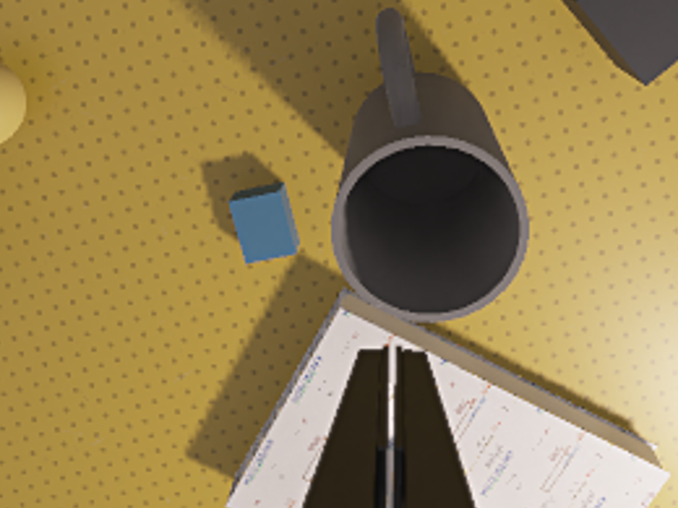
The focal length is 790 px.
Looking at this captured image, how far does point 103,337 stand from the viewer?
1.368 feet

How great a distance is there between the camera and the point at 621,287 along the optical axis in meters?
0.386

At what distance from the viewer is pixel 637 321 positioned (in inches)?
15.44

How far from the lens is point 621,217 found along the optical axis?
0.371 m

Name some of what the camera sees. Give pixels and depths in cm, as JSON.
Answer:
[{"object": "book", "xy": [512, 449], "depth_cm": 40.0}, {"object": "block", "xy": [264, 222], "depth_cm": 37.0}, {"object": "mug", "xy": [426, 199], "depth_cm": 37.1}]
